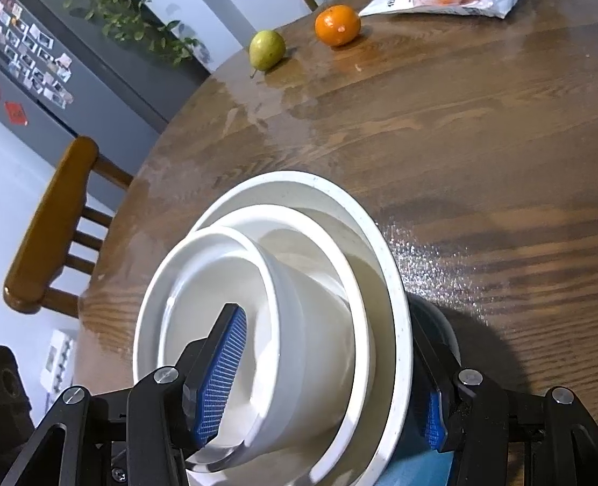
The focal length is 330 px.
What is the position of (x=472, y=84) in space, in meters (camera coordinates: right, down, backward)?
(0.142, -0.129, -0.223)

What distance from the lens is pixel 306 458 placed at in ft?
0.317

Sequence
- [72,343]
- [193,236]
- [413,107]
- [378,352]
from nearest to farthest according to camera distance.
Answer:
[378,352]
[193,236]
[413,107]
[72,343]

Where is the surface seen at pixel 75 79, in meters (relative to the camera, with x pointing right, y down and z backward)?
(-0.846, -0.592, -0.919)

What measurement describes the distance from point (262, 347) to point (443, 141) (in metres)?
0.186

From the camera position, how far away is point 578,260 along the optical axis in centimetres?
12.7

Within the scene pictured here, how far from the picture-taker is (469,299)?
0.514ft

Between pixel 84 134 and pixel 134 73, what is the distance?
38.2cm

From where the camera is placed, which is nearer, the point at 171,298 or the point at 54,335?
the point at 171,298

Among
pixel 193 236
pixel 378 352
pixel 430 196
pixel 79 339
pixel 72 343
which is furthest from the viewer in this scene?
pixel 72 343

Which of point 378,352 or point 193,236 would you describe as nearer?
point 378,352

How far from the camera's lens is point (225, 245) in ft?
0.377

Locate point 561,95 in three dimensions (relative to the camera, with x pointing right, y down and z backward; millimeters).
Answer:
(193, -107, -169)

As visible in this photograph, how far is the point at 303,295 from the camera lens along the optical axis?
9.4 cm

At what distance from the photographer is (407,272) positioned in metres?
0.185

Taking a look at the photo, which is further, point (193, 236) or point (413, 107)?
point (413, 107)

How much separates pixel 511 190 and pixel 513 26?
0.211 meters

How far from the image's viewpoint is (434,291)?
0.559ft

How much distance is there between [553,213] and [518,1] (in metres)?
0.290

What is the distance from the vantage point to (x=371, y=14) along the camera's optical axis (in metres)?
0.350

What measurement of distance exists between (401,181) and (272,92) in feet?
0.870

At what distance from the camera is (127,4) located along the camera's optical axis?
94.9 cm

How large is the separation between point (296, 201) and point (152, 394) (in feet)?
0.273
